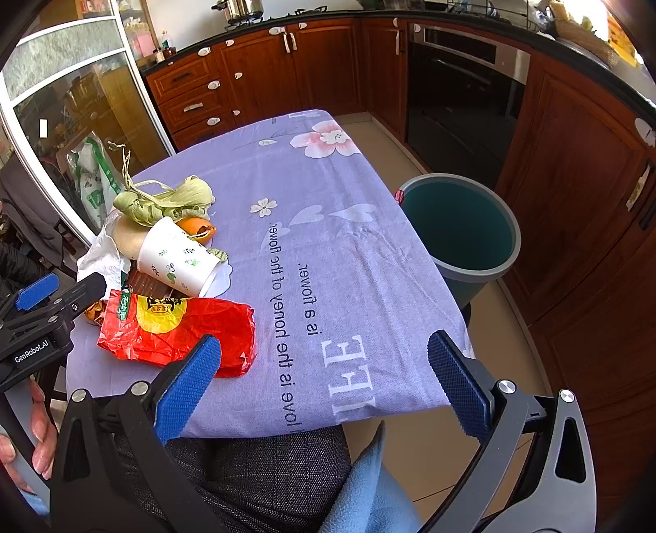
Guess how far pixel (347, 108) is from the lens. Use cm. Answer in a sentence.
In camera coordinates, pixel (347, 108) has a depth of 136.5 cm.

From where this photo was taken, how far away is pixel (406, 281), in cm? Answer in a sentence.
Pixel (406, 281) has a depth from the camera of 25.9 cm.

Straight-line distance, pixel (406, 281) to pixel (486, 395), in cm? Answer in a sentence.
The segment joining pixel (406, 281) and pixel (486, 395) has a length of 20.4 cm.

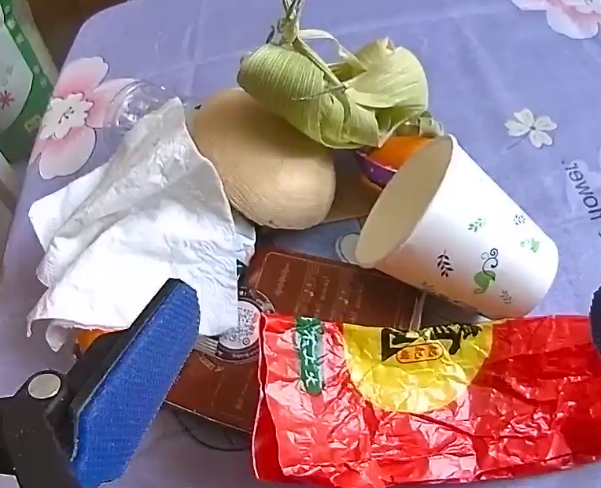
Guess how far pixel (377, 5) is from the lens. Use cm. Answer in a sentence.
In camera coordinates, pixel (377, 5) has a depth of 43.1 cm.

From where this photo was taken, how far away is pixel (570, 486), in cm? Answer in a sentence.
Pixel (570, 486) has a depth from the camera of 19.5 cm.

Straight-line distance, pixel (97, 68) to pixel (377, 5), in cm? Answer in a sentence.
The segment joining pixel (97, 68) and pixel (377, 5) has a length of 29.9 cm.

